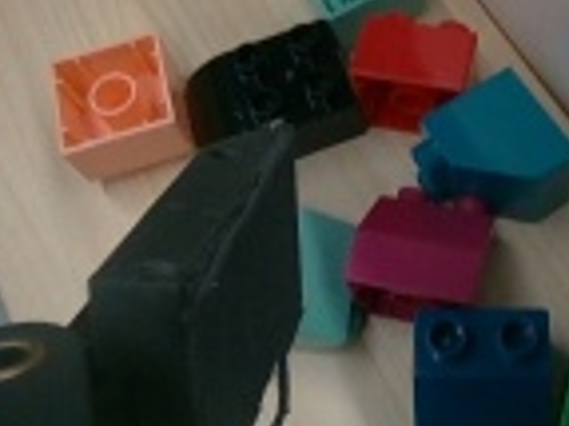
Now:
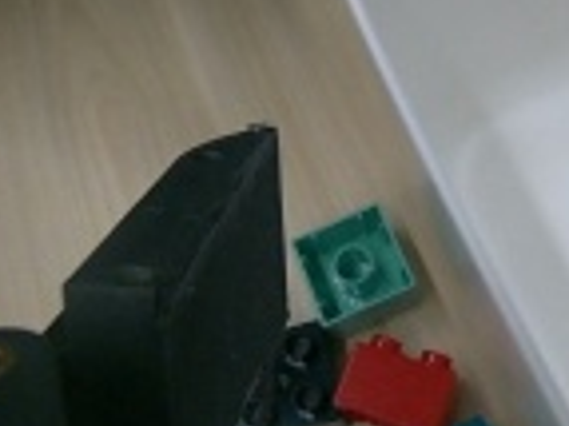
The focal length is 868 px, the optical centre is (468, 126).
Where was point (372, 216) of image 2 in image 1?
out of view
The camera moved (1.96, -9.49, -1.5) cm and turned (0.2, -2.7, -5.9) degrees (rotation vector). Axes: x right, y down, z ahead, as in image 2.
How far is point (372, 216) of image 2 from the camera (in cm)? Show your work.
Match in image 1: out of view, so can't triangulate
Depth ≈ 28.5 cm
